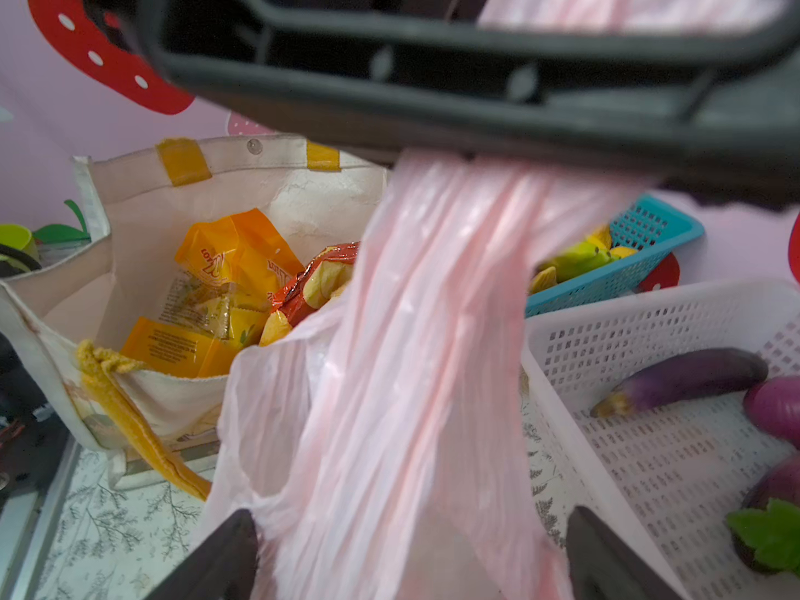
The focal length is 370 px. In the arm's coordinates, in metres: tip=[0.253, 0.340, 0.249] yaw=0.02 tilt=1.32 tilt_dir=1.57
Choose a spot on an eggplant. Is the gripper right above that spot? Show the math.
Eggplant: pixel (714, 371)
Going straight down, the gripper lands: below the picture
Offset right in the picture ≈ 0.343 m
Offset up in the picture ≈ 0.219 m
Picture right, in the arm's axes = (cos(yaw), sin(yaw)) = (cos(0.02), sin(0.02)) = (1.000, 0.020)
Picture up, in the arm's axes = (-sin(yaw), cos(yaw)) = (-0.020, 1.000)
Move = offset right * picture right + offset up * picture up = 0.343 * (1.000, 0.020) + 0.219 * (-0.020, 1.000) = (0.339, 0.226) m
Goal = tip + move = (0.253, 0.340) + (0.339, 0.226) = (0.592, 0.566) m
Distance to move = sqrt(0.339^2 + 0.226^2) = 0.407 m
Lined up (within 0.02 m)? 0.407 >= 0.02, so no
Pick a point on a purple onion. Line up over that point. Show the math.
Purple onion: pixel (798, 408)
Going straight down, the gripper lands: below the picture
Offset right in the picture ≈ 0.379 m
Offset up in the picture ≈ 0.165 m
Picture right, in the arm's axes = (cos(yaw), sin(yaw)) = (cos(0.02), sin(0.02)) = (1.000, 0.020)
Picture up, in the arm's axes = (-sin(yaw), cos(yaw)) = (-0.020, 1.000)
Move = offset right * picture right + offset up * picture up = 0.379 * (1.000, 0.020) + 0.165 * (-0.020, 1.000) = (0.376, 0.173) m
Goal = tip + move = (0.253, 0.340) + (0.376, 0.173) = (0.629, 0.513) m
Distance to move = sqrt(0.376^2 + 0.173^2) = 0.414 m
Already lined up (within 0.02 m)? 0.414 >= 0.02, so no
